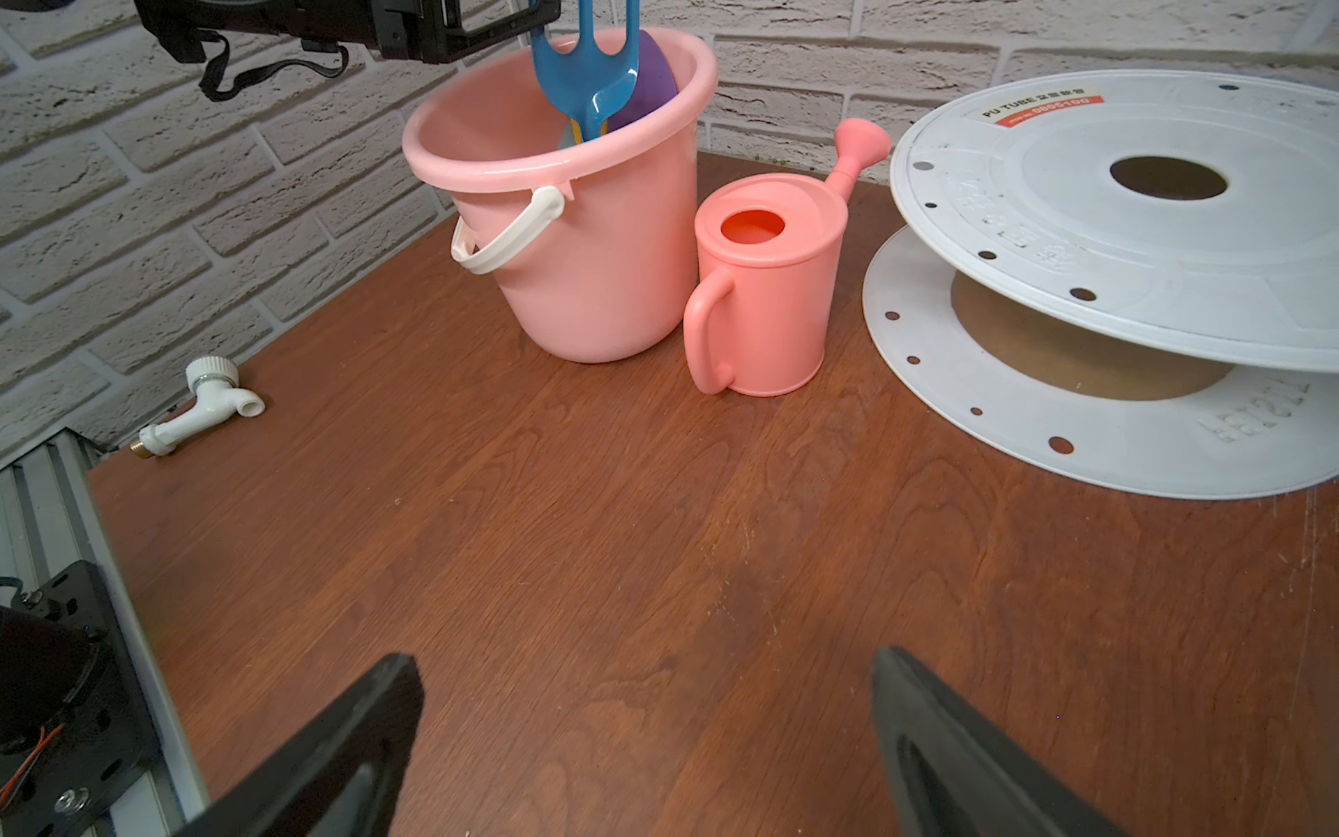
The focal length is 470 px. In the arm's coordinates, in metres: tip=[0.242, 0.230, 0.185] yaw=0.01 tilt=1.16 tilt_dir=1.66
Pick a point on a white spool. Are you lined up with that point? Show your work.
White spool: at (1188, 448)
Going straight down, the gripper lands at: (713, 768)
Gap right in the image ~ 0.293 m
Gap up in the image ~ 0.145 m
Image right, in the arm's axes = (cos(yaw), sin(yaw)) = (cos(0.01), sin(0.01)) = (1.000, 0.010)
Image up, in the arm's axes = (-sin(yaw), cos(yaw)) = (-0.010, 1.000)
Move = gap right * image right + gap up * image up = 0.293 * (1.000, 0.010) + 0.145 * (-0.010, 1.000) = (0.292, 0.148) m
Goal = tip + move = (0.242, 0.230) + (0.292, 0.148) = (0.534, 0.378) m
Length of the move = sqrt(0.292**2 + 0.148**2) = 0.327 m
Lined up (within 0.02 m)? 0.327 >= 0.02, so no
